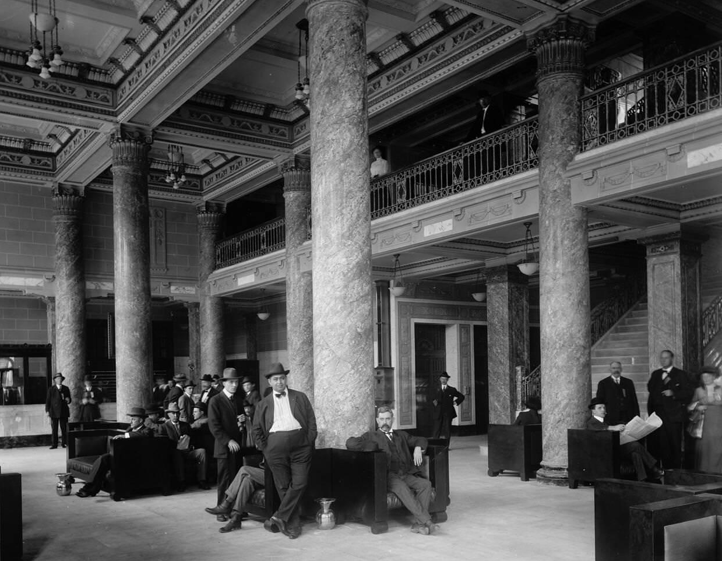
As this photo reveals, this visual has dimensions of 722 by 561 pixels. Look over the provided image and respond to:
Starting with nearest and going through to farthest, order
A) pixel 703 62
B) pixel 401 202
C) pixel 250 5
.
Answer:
pixel 703 62 < pixel 250 5 < pixel 401 202

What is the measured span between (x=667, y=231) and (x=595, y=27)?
3.77m

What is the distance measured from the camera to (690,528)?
4064 millimetres

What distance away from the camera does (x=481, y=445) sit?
47.4 ft

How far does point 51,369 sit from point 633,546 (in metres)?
18.9

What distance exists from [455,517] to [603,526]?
2.90m

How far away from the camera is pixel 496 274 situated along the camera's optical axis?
52.7 ft

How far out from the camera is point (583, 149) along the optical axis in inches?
400

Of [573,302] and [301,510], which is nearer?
[301,510]

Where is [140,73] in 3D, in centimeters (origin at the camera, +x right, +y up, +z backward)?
(-398, 374, -1377)

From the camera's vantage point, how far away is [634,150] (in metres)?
9.29

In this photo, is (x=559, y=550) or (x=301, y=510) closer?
(x=559, y=550)

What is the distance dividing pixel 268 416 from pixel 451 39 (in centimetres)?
733

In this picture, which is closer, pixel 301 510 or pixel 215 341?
pixel 301 510

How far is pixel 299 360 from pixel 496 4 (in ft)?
26.0

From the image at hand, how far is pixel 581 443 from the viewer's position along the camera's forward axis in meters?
9.35

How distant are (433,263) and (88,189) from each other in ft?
29.2

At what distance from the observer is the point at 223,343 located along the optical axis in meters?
20.0

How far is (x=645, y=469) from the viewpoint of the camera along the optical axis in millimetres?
9197

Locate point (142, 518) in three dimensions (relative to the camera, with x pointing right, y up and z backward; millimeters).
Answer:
(-2330, -2542, -8159)

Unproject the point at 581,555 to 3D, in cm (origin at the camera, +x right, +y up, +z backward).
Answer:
(176, -219, -609)

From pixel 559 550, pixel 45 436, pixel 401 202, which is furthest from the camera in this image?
pixel 45 436

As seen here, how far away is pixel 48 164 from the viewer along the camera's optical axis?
724 inches
